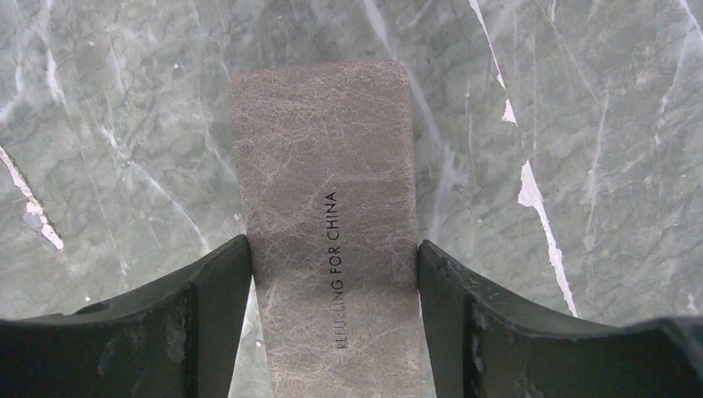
Query: Is it the point at <495, 243> or the point at <316, 257> that's closer to the camera?
Result: The point at <316, 257>.
Query: Work out how far the point at <685, 125> is from the camera's viewpoint.
Result: 6.1 in.
Query: Find the depth of the point at <678, 84>.
Result: 5.9 in.
Query: What distance separates the point at <637, 59> from the camera?
Result: 5.9 in.
